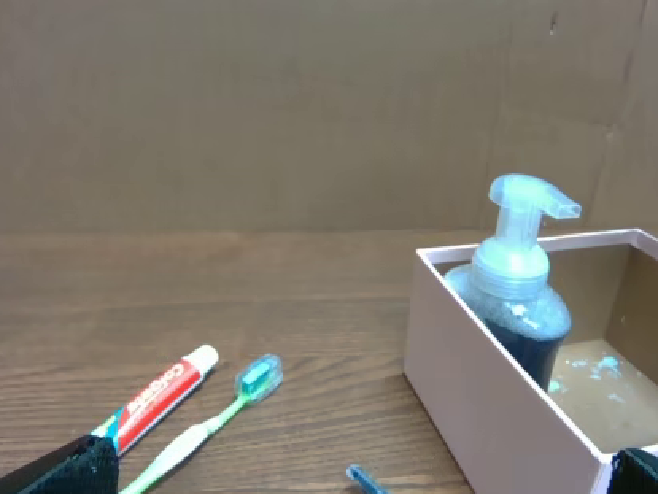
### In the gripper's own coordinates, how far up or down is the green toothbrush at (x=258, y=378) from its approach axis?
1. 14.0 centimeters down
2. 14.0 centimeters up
1

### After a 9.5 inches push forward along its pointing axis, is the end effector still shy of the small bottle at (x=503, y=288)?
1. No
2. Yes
1

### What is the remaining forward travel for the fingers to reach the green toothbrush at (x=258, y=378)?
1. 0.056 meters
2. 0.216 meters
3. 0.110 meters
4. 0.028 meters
2

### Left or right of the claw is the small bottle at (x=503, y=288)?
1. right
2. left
1

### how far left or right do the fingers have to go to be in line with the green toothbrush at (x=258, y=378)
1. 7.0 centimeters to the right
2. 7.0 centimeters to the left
2

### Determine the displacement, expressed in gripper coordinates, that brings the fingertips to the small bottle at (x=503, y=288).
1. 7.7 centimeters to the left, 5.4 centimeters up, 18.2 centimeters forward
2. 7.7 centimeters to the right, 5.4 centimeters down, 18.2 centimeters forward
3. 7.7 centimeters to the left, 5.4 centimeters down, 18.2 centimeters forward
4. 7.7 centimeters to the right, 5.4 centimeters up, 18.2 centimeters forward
2

